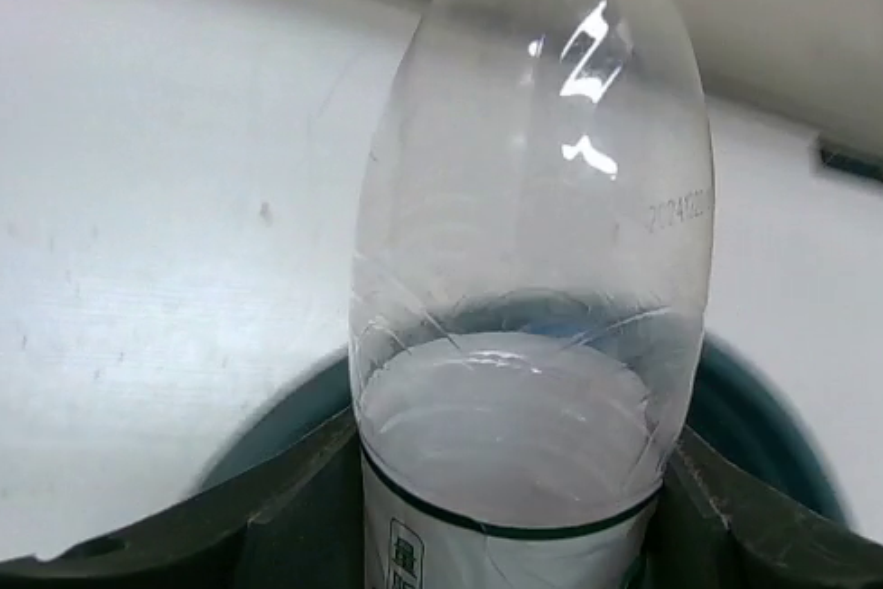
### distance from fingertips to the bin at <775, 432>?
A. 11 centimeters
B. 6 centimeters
A. 11 centimeters

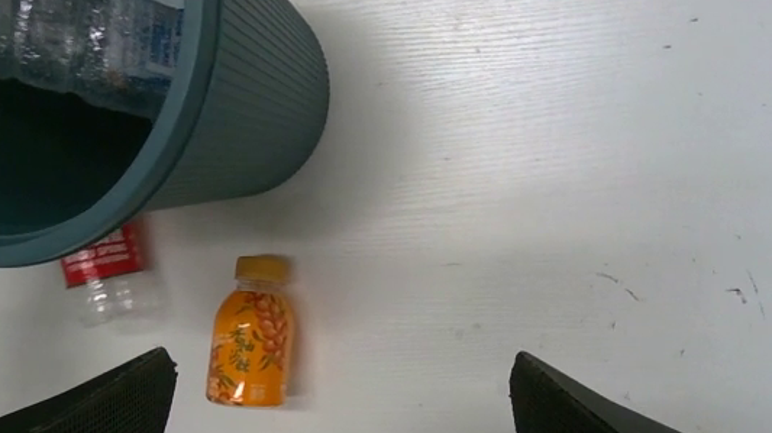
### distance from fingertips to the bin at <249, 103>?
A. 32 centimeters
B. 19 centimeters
B. 19 centimeters

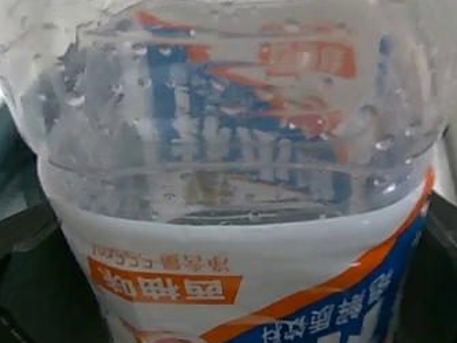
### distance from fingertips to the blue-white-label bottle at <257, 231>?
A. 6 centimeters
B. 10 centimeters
A. 6 centimeters

